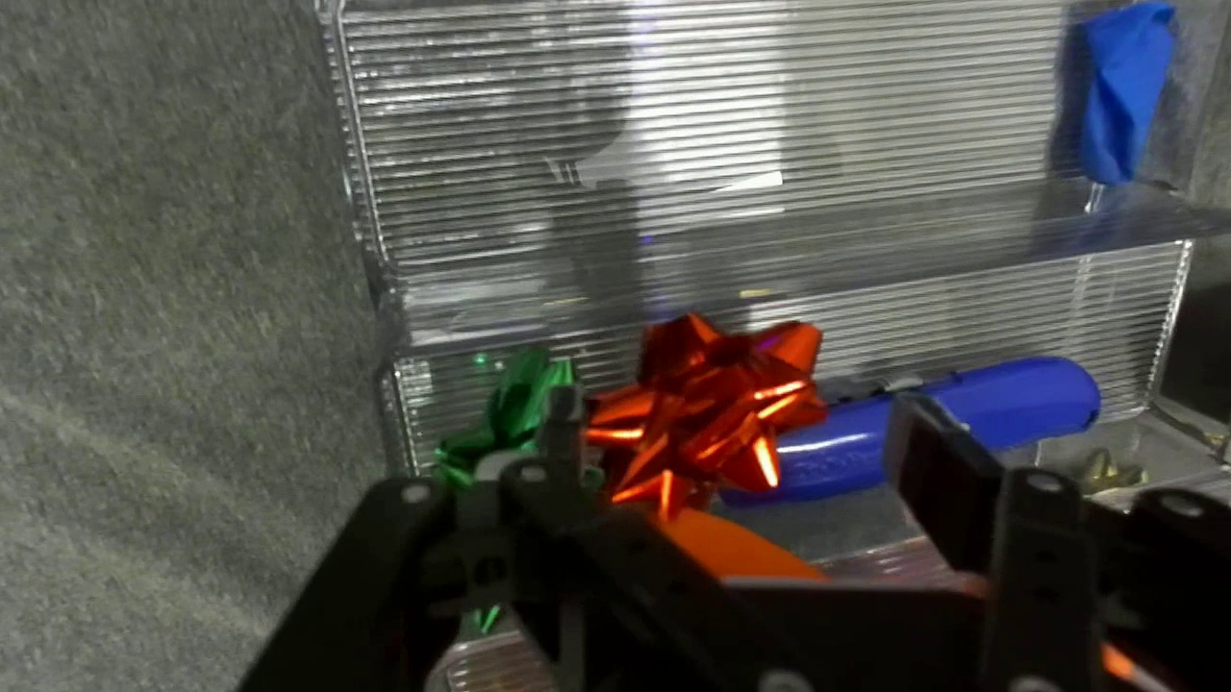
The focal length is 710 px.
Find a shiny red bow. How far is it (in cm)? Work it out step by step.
Position in the image: (707, 404)
Edges: (683, 316), (732, 488)
Apparent size = sqrt((732 - 683)**2 + (488 - 316)**2) = 179 px
Real size ~ 4.1 cm
Distance from the camera = focal length * real size / apparent size = 710 * 4.1 / 179 = 16.3 cm
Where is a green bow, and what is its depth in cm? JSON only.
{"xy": [514, 408], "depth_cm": 16.1}
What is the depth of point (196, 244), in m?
0.189
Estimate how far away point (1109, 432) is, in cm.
23.6
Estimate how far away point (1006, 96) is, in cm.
23.2
